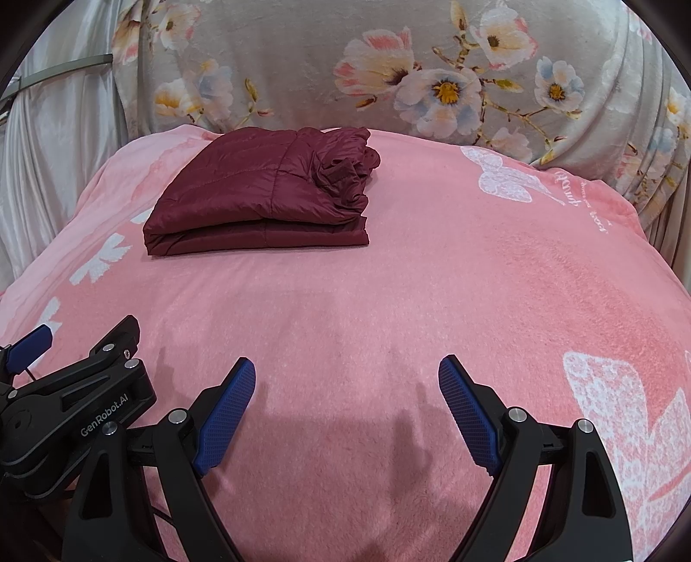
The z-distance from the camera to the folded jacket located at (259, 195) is 22.7 cm.
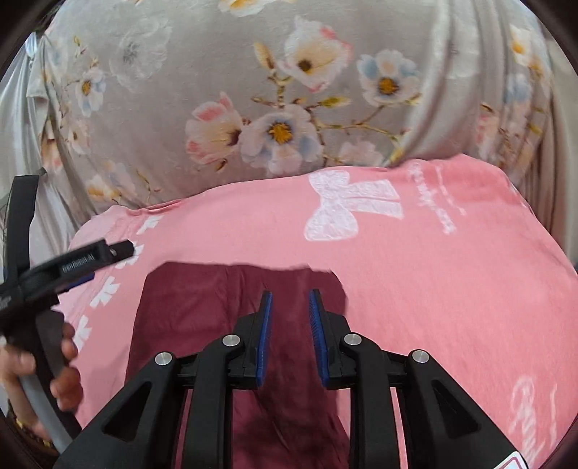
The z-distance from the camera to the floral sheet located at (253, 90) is 44.1 cm.
